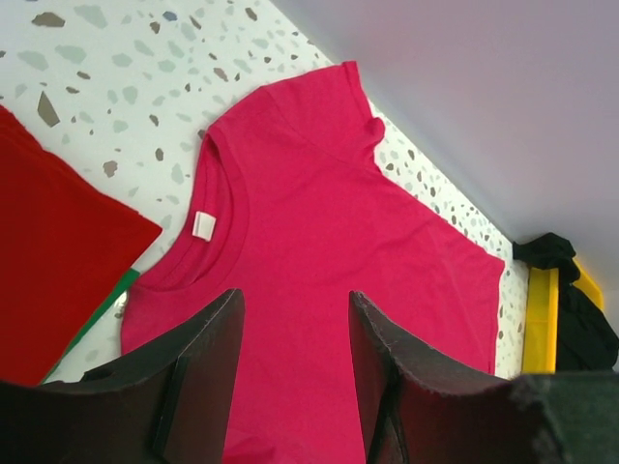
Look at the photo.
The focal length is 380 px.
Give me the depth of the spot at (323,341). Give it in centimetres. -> About 46 centimetres from the camera.
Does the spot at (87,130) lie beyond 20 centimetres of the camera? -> yep
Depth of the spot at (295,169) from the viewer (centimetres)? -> 49 centimetres from the camera.
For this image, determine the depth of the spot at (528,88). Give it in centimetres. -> Close to 54 centimetres.
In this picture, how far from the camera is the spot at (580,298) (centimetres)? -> Roughly 84 centimetres.
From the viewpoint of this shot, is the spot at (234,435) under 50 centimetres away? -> yep
